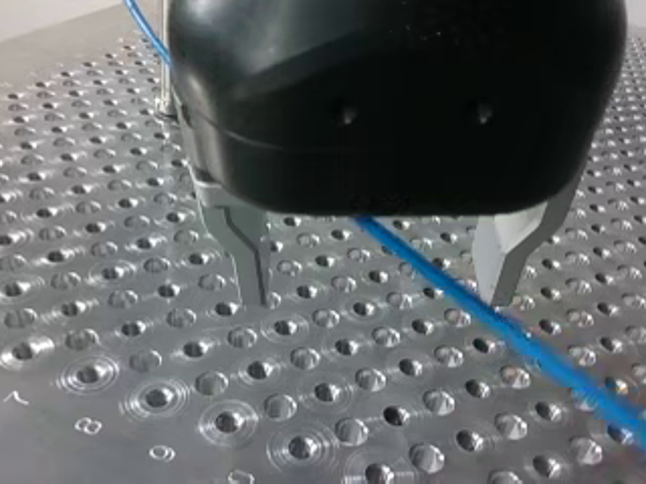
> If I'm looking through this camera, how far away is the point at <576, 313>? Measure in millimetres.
The point at <576, 313> sits about 215 millimetres away.
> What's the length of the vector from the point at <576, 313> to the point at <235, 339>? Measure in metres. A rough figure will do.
Best guess: 0.12 metres.
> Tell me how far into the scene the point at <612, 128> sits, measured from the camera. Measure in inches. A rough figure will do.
Its depth is about 15 inches.
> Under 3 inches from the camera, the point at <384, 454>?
No.
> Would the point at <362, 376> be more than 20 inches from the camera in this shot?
No.
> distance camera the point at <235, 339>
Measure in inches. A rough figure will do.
7 inches from the camera.
